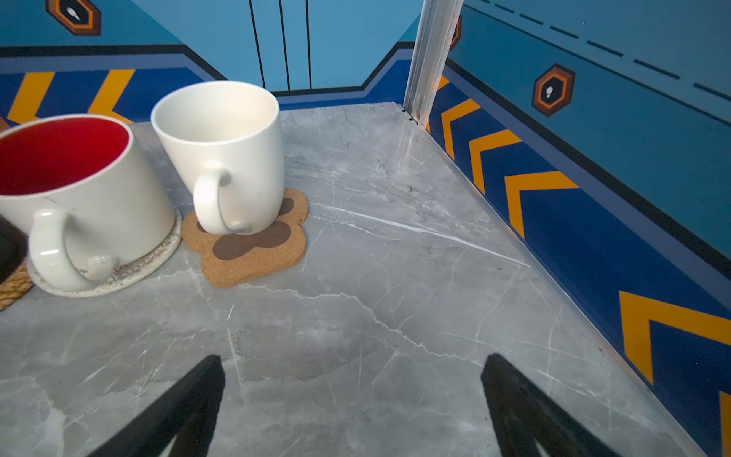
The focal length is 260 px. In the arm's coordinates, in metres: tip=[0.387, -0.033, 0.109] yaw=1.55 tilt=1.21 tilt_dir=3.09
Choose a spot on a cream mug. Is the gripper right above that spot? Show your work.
Cream mug: pixel (225, 150)
Where the gripper would land: (342, 413)
Gap right in the picture ≈ -0.080 m
Gap up in the picture ≈ 0.111 m
Picture right, in the arm's axes = (cos(yaw), sin(yaw)) = (cos(1.55), sin(1.55)) = (0.021, 1.000)
Picture up, in the arm's axes = (-sin(yaw), cos(yaw)) = (-1.000, 0.021)
Move = gap right × picture right + gap up × picture up = -0.080 × (0.021, 1.000) + 0.111 × (-1.000, 0.021) = (-0.113, -0.078) m
Goal = tip + move = (0.387, -0.033) + (-0.113, -0.078) = (0.274, -0.111) m
Distance to move = √((-0.113)² + (-0.078)²) = 0.137 m
Lined up (within 0.02 m)? 0.137 ≥ 0.02, so no
